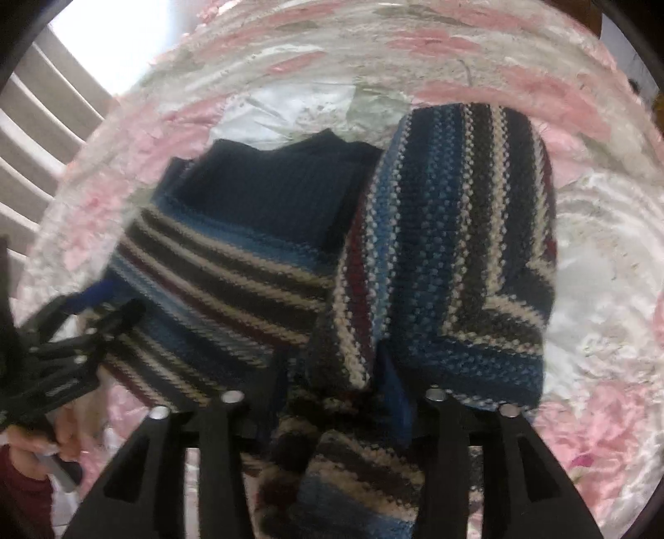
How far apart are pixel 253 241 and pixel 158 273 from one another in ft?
0.330

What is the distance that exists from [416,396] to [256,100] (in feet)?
1.116

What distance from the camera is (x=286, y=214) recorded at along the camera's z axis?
18.7 centimetres

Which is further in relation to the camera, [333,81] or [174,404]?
[333,81]

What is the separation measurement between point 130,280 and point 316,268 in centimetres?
18.5

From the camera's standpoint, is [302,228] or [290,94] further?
[290,94]

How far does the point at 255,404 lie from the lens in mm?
72

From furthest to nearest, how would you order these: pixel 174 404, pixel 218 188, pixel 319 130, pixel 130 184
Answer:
1. pixel 130 184
2. pixel 319 130
3. pixel 218 188
4. pixel 174 404

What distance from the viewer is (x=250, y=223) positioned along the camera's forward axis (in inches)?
7.49

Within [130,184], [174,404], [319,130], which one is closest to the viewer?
[174,404]

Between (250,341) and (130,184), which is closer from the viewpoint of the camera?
(250,341)

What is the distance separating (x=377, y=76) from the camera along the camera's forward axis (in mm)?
245

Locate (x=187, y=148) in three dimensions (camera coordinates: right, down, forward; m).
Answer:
(-0.187, -0.172, 0.258)

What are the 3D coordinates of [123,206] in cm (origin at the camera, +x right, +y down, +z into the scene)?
(-28.9, -10.4, 25.2)

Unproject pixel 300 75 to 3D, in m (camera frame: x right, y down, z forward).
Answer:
(-0.044, -0.285, 0.265)

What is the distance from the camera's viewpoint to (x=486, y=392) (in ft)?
0.322

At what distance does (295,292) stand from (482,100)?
30.5 centimetres

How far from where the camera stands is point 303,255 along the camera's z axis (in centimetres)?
17.5

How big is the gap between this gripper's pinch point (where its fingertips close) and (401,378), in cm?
5.1

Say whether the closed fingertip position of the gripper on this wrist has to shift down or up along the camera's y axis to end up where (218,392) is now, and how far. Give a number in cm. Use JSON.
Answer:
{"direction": "down", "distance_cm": 4.2}

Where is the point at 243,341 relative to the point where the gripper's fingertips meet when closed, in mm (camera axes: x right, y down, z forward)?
(-62, 5, 35)

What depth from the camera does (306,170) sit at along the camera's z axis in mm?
200

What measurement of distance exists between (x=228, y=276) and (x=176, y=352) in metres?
0.075

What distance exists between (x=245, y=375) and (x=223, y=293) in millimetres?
63

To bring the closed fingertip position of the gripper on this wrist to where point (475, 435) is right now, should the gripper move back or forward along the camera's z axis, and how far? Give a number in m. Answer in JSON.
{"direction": "back", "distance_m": 0.069}

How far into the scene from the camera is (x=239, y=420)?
0.066m

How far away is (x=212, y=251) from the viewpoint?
18.9 centimetres
